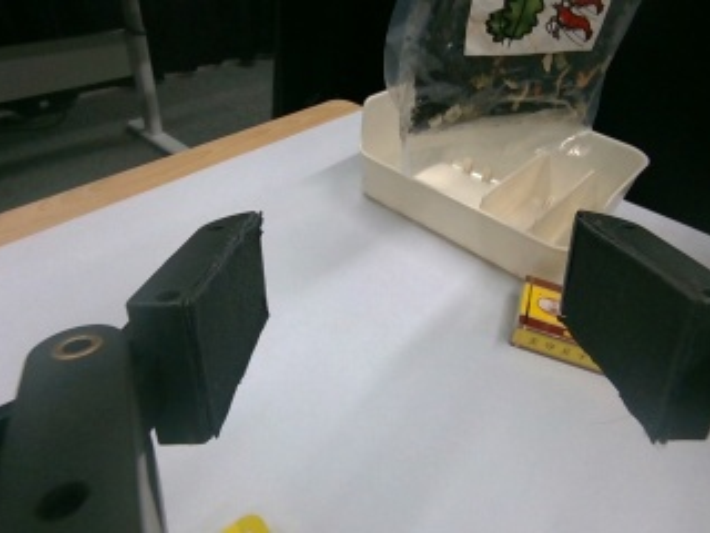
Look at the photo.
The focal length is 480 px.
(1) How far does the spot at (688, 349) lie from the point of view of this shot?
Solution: About 2.9 in from the camera.
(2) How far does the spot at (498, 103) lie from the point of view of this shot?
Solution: About 11.9 in from the camera.
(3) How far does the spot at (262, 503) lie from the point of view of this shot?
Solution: About 9.9 in from the camera.
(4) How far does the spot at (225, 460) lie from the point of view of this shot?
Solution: About 10.5 in from the camera.
